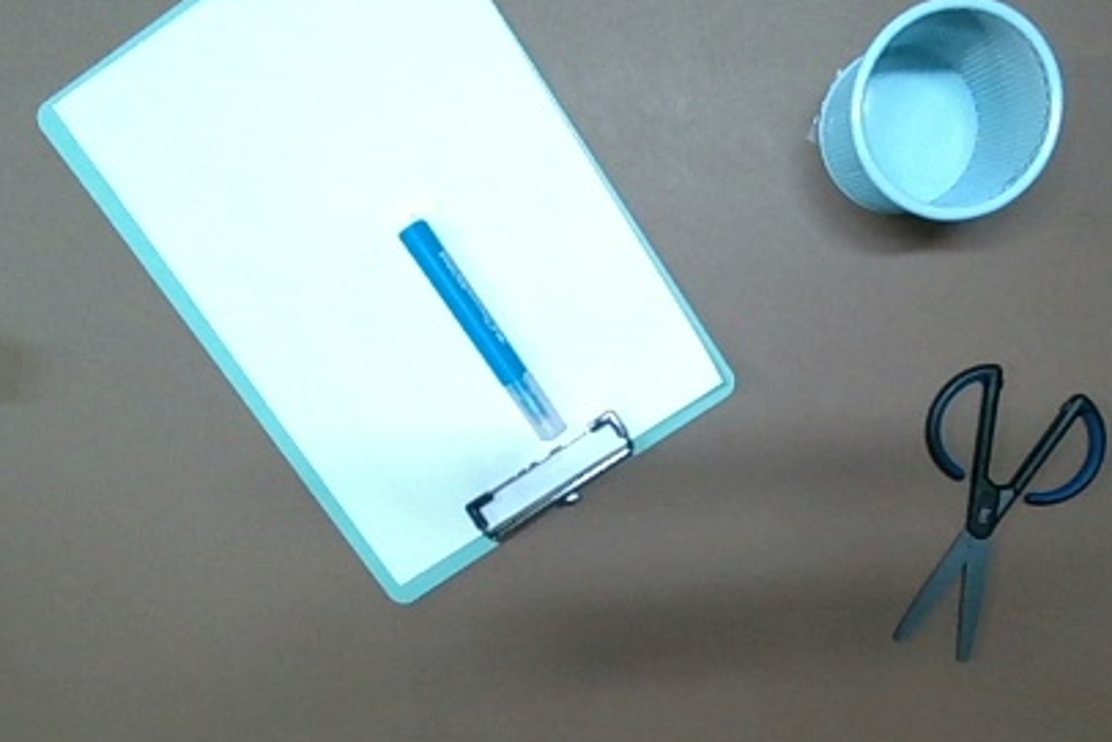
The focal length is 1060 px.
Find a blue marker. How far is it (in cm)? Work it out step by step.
Location: (425, 245)
Edge pixels: (409, 225), (556, 437)
Apparent span = √((556 − 409)² + (437 − 225)²) = 258 px
True span ≈ 13.0 cm
Distance = focal length × true span / apparent span = 1060 × 13.0 / 258 = 53.4 cm
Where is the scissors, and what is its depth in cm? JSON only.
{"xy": [990, 499], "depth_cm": 57.3}
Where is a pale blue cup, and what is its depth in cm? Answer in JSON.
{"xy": [940, 121], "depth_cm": 52.9}
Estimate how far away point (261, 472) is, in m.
0.566
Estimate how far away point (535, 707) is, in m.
0.597
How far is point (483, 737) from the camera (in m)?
0.601
